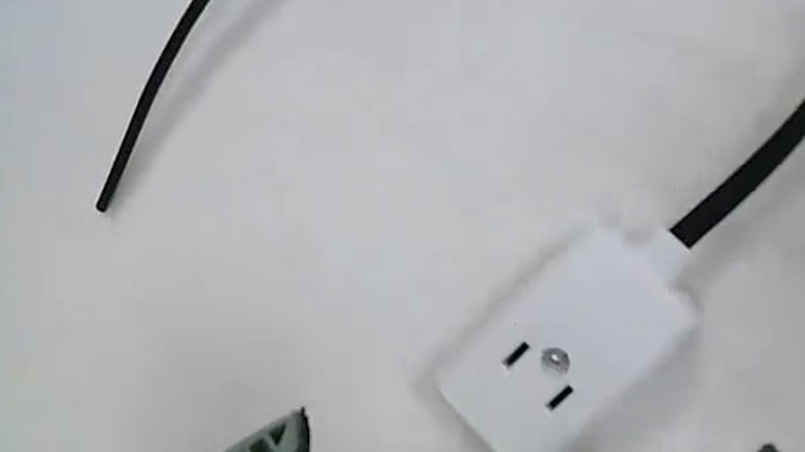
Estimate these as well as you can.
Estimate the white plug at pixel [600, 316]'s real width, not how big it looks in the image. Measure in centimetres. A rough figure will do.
3
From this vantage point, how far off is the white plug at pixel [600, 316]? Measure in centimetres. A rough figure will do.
14
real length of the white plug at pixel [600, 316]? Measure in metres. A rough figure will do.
0.05
